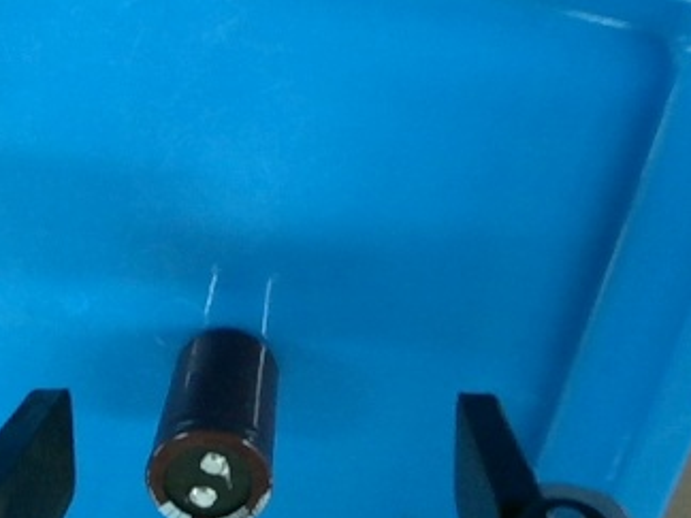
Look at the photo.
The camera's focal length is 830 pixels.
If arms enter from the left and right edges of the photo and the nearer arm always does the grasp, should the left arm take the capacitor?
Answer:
yes
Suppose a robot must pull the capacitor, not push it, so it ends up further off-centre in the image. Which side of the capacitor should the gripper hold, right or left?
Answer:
left
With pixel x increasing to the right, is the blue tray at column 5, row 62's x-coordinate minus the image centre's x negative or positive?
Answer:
negative
